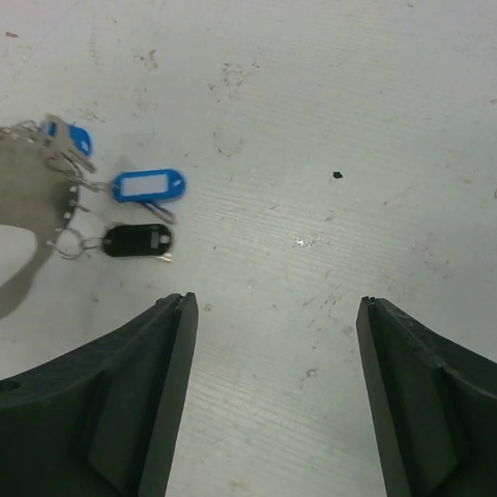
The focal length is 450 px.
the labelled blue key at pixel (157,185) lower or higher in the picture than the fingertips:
higher
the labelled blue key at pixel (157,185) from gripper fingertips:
19 centimetres
